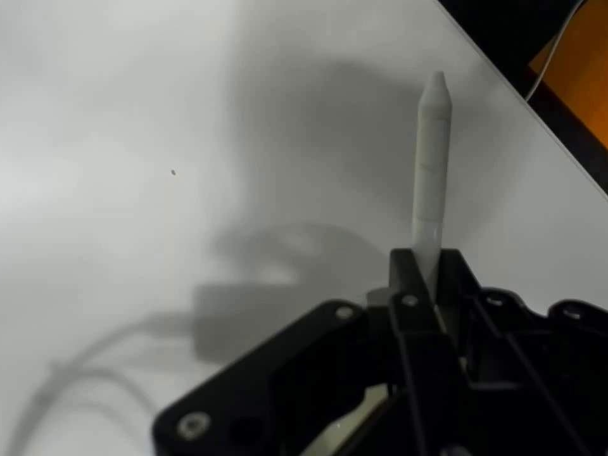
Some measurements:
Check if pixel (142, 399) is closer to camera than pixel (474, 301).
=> No
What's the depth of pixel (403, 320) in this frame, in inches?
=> 4.6 inches
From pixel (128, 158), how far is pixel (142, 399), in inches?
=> 5.8 inches
